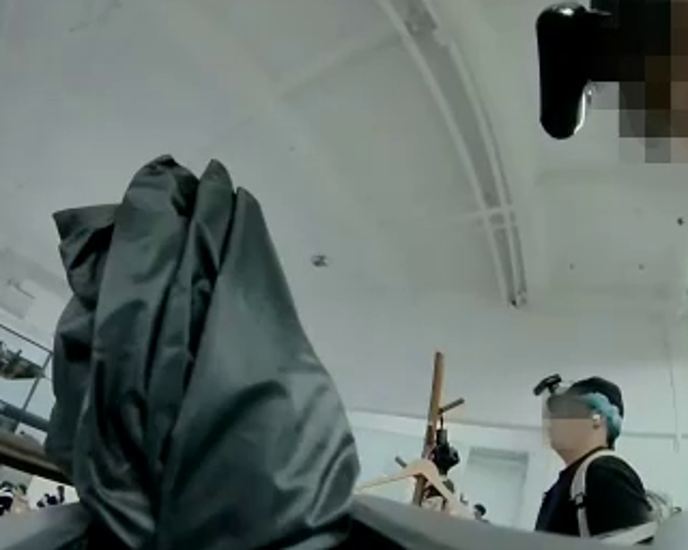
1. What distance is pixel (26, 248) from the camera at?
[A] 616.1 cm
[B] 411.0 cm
[B]
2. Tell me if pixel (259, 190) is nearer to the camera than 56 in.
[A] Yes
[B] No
[B]
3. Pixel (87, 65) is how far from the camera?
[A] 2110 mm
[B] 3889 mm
[A]
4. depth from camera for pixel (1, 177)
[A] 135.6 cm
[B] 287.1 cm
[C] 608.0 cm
[B]
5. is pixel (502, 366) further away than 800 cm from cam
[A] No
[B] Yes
[A]
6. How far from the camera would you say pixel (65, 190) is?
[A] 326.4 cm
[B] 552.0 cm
[A]
